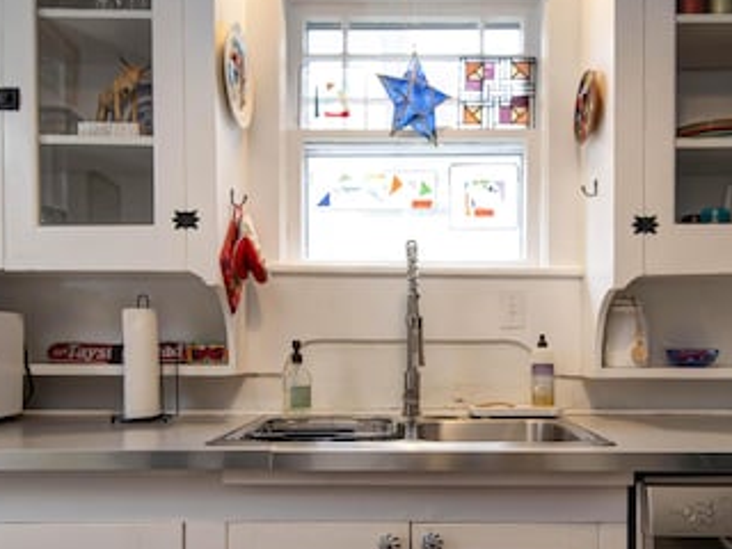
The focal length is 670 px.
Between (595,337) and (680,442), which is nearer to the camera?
(680,442)

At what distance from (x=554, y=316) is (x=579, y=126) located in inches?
21.9

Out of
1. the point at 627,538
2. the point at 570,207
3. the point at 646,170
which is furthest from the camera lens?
the point at 570,207

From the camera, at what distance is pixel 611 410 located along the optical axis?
6.38ft

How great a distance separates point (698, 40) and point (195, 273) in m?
1.44

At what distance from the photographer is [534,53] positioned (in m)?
2.11

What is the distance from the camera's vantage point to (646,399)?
76.6 inches

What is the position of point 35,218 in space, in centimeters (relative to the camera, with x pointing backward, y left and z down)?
(-177, 83, -14)

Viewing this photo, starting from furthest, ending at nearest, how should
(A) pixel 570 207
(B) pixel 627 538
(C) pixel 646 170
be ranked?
1. (A) pixel 570 207
2. (C) pixel 646 170
3. (B) pixel 627 538

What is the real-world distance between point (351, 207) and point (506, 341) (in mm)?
641

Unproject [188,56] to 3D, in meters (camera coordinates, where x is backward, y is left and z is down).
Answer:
(-1.76, 0.44, -0.54)

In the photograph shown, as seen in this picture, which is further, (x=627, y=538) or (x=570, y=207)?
(x=570, y=207)

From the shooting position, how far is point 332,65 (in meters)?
2.18

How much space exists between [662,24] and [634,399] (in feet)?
3.42

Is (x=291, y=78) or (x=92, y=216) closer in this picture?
(x=92, y=216)

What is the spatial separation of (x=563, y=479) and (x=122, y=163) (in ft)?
4.41

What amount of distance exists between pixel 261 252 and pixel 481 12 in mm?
1019

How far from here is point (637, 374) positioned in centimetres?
178

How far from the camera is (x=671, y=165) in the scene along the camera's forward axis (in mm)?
1673

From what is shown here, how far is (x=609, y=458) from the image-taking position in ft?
4.18

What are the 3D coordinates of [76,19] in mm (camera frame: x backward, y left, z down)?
(-1818, 735, -646)

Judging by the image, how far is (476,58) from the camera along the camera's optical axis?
6.98 ft

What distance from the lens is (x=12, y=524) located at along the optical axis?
4.45 ft
